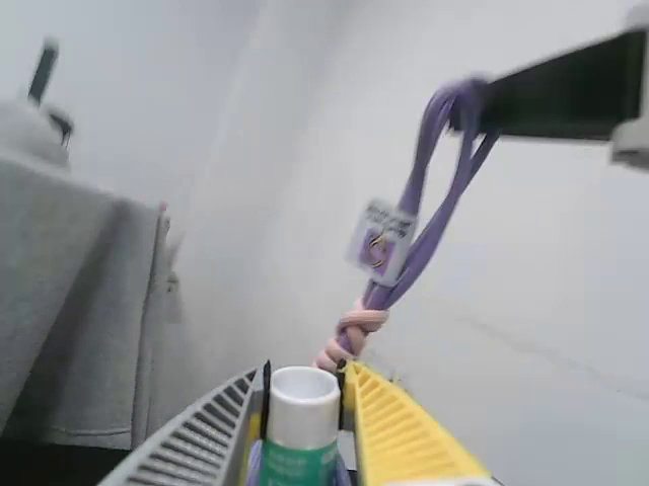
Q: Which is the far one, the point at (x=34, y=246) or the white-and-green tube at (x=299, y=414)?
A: the point at (x=34, y=246)
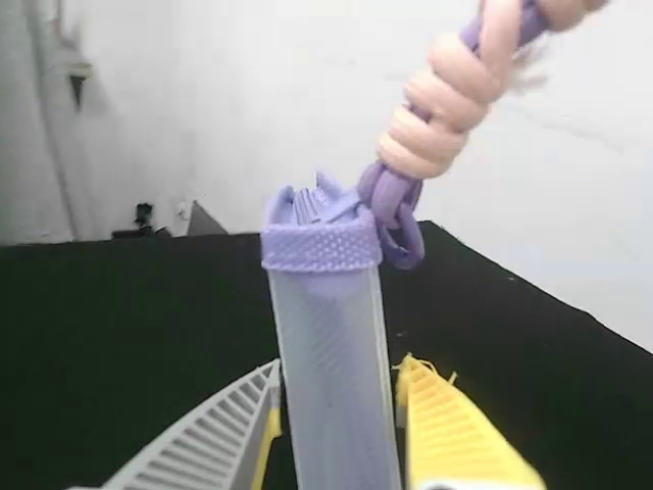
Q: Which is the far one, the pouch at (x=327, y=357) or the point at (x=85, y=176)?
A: the point at (x=85, y=176)
